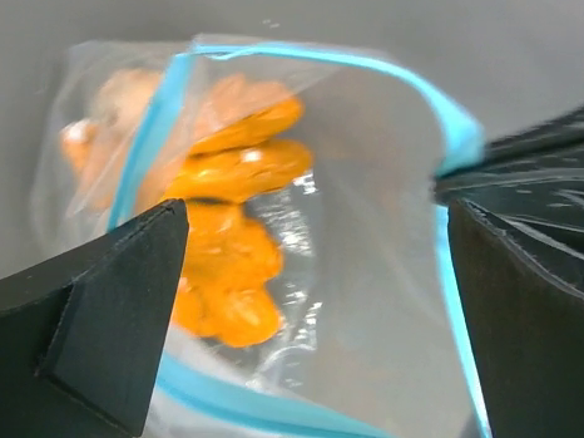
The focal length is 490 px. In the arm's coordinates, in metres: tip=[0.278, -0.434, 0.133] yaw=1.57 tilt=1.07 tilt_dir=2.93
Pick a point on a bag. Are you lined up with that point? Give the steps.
Bag: pixel (360, 347)
Where the gripper would land, going straight down: (254, 217)
Error right in the image ≈ 0.069 m
Error up in the image ≈ -0.070 m
Image right, in the arm's axes = (cos(yaw), sin(yaw)) = (cos(1.57), sin(1.57)) = (0.001, 1.000)
Image up, in the arm's axes = (-sin(yaw), cos(yaw)) = (-1.000, 0.001)
Move = error right × image right + error up × image up = 0.069 × (0.001, 1.000) + (-0.070) × (-1.000, 0.001) = (0.070, 0.069) m
Goal = tip + move = (0.278, -0.434) + (0.070, 0.069) = (0.348, -0.365) m
Distance to move = √(0.070² + 0.069²) = 0.098 m
Lined up (within 0.02 m)? 0.098 ≥ 0.02, so no
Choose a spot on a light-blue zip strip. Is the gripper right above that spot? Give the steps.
Light-blue zip strip: pixel (271, 409)
Where the gripper would land, going straight down: (254, 217)
Error right in the image ≈ 0.018 m
Error up in the image ≈ -0.097 m
Image right, in the arm's axes = (cos(yaw), sin(yaw)) = (cos(1.57), sin(1.57)) = (0.001, 1.000)
Image up, in the arm's axes = (-sin(yaw), cos(yaw)) = (-1.000, 0.001)
Move = error right × image right + error up × image up = 0.018 × (0.001, 1.000) + (-0.097) × (-1.000, 0.001) = (0.097, 0.018) m
Goal = tip + move = (0.278, -0.434) + (0.097, 0.018) = (0.375, -0.416) m
Distance to move = √(0.097² + 0.018²) = 0.099 m
Lined up (within 0.02 m)? 0.099 ≥ 0.02, so no
